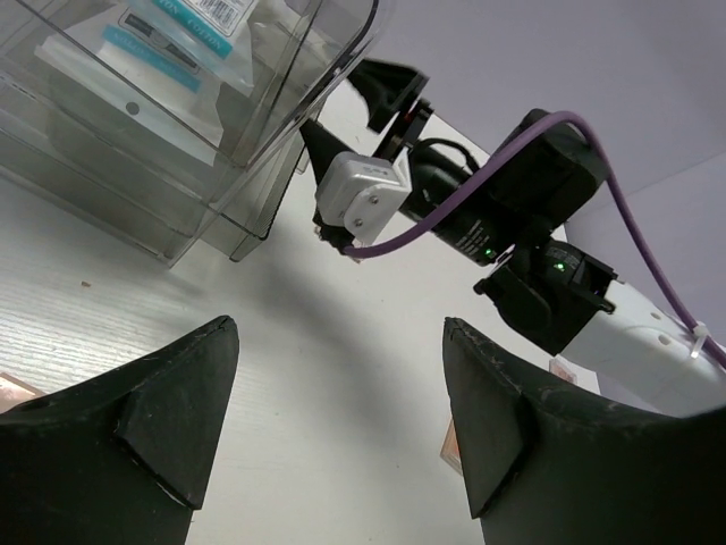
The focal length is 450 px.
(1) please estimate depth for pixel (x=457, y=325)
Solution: I'd estimate 0.131 m.
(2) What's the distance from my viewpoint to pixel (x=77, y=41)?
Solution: Pixel (x=77, y=41) sits about 0.251 m away.
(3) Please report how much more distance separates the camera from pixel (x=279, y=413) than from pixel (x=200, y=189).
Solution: Roughly 0.104 m.
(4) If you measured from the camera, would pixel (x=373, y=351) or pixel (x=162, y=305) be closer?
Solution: Pixel (x=162, y=305) is closer to the camera.
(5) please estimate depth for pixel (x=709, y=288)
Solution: 0.790 m from the camera.
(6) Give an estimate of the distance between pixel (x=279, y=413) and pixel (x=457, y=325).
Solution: Looks like 0.319 m.
